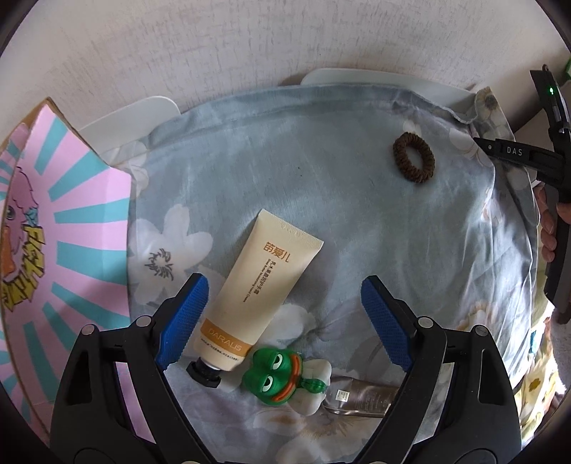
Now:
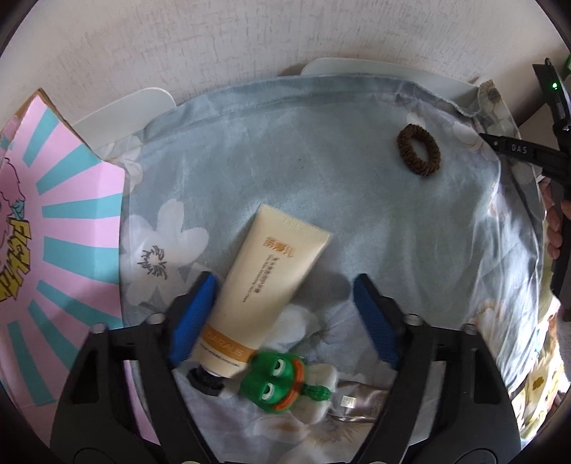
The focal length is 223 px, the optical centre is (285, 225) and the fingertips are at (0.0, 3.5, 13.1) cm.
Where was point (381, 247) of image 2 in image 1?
[374, 251]
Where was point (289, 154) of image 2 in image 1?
[289, 162]
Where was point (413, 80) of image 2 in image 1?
[410, 89]
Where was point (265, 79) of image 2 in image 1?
[266, 89]
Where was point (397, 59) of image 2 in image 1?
[395, 68]
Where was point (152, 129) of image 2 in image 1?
[157, 136]
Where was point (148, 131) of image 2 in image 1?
[153, 138]
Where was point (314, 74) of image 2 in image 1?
[314, 84]
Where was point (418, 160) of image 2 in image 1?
[412, 167]
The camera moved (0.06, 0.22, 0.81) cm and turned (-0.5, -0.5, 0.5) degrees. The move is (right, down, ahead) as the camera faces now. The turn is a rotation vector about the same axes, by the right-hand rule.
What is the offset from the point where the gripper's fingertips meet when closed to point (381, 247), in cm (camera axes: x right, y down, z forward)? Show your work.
In image 1: (374, 251)
Lens distortion: small
With the camera's turn undone = (374, 251) rotated by (0.5, 0.5, -0.5) degrees = (376, 248)
Shift in x = 376 - 381 = -5 px, too small to triangulate
Depth by eye ≈ 13.6 cm
Right of the camera ≈ 6.3 cm
Down from the camera ≈ 1.4 cm
Offset = (right, down, depth) - fingertips = (6.3, 1.4, 13.6) - (0.0, 3.5, 13.1) = (6.3, -2.1, 0.5) cm
Between the fingers? no
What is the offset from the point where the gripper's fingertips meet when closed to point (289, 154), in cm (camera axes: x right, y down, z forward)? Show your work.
In image 1: (289, 162)
Lens distortion: small
With the camera's turn undone = (289, 162) rotated by (0.5, 0.5, -0.5) degrees = (290, 160)
Shift in y = 160 - 154 = 6 px, too small to triangulate
Depth by eye ≈ 14.9 cm
Right of the camera ≈ 0.3 cm
Down from the camera ≈ -4.9 cm
Offset = (right, down, depth) - fingertips = (0.3, -4.9, 14.9) - (0.0, 3.5, 13.1) = (0.3, -8.4, 1.8) cm
Between the fingers? no
